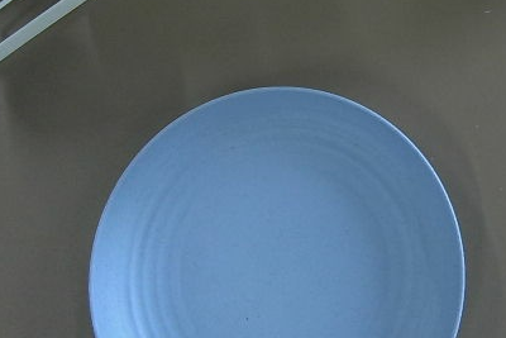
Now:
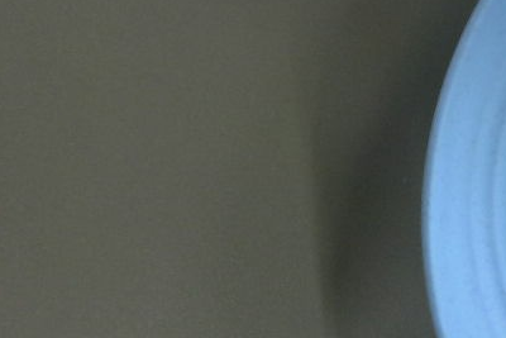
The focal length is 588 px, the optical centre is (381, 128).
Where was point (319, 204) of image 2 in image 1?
[73, 284]
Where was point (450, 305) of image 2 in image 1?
[106, 319]
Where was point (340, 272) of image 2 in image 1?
[82, 316]
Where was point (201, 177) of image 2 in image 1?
[22, 274]
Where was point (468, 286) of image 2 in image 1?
[122, 313]
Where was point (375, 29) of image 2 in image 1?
[101, 202]
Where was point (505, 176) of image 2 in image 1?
[147, 264]
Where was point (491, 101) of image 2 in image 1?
[134, 231]
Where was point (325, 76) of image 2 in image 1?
[79, 224]
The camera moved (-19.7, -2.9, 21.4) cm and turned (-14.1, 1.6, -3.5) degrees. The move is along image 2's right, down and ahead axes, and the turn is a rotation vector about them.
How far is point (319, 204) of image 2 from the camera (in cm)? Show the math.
Match in image 1: (73, 284)
Lens distortion: small
Corrected for the turn = (73, 284) rotated by (14.1, -1.6, 3.5) degrees = (57, 118)
Disparity in x = 57 - 319 = -262 px
Pixels from centre = 57 - 381 = -324 px
Depth = (focal length × move right - pixels from centre × move ahead) / disparity = (588 × (-19.7) - (-324) × 21.4) / (-262) = (-11583.6 - (-6933.6)) / (-262) = -4650 / (-262) = 17.7 cm
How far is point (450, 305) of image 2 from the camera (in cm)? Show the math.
Match in image 1: (106, 319)
Lens distortion: small
Corrected for the turn = (106, 319) rotated by (14.1, -1.6, 3.5) degrees = (92, 153)
Disparity in x = 92 - 450 = -358 px
Pixels from centre = 92 - 381 = -289 px
Depth = (focal length × move right - pixels from centre × move ahead) / disparity = (588 × (-19.7) - (-289) × 21.4) / (-358) = (-11583.6 - (-6184.6)) / (-358) = -5399 / (-358) = 15.1 cm
